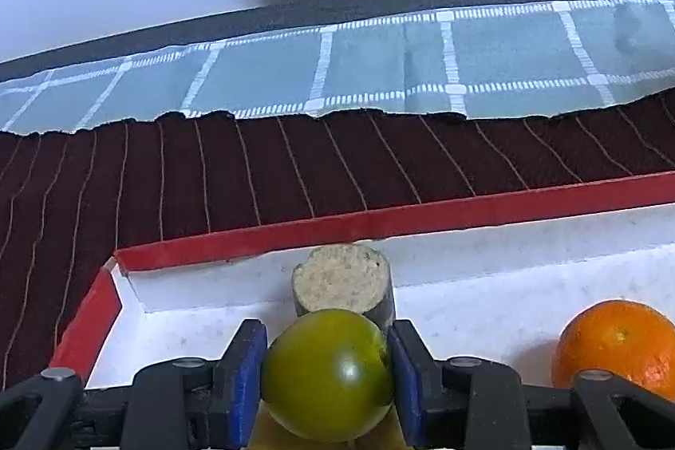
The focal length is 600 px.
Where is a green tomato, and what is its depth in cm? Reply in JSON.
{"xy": [325, 371], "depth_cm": 12.8}
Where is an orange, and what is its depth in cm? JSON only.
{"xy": [626, 338], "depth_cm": 15.2}
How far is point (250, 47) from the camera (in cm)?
45.9
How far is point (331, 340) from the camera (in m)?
0.133
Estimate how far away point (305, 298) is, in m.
0.189
